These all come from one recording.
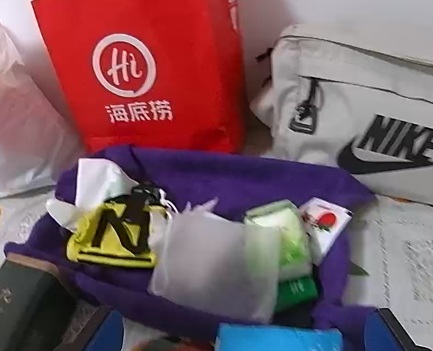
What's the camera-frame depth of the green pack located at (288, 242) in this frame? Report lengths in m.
Around 0.29 meters

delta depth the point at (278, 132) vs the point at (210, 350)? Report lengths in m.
Around 0.14 meters

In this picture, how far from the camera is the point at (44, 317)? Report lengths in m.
Around 0.26 meters

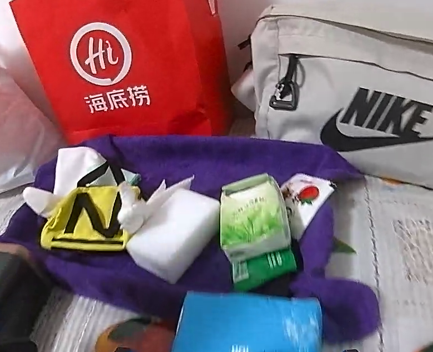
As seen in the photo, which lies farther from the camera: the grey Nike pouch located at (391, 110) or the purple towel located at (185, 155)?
The purple towel

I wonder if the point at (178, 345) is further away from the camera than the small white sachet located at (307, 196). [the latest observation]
No

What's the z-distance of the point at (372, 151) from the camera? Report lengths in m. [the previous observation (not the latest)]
Around 0.34 meters

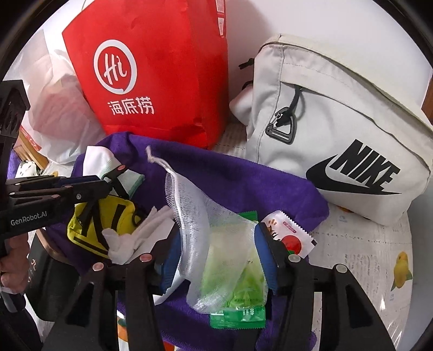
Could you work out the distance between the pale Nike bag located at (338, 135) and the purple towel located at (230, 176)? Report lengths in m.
Around 0.14 meters

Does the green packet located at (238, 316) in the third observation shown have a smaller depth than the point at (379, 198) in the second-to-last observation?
Yes

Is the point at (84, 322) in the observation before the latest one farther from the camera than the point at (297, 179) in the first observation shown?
No

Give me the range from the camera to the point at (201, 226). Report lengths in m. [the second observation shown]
Around 0.29 meters

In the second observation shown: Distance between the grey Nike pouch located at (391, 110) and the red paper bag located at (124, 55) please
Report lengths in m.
Around 0.29 meters

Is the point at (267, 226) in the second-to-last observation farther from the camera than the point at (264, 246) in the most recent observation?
Yes

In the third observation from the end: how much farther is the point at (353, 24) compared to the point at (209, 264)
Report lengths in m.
Around 0.06 meters

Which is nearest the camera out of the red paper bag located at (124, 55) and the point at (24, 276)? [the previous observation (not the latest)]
The point at (24, 276)

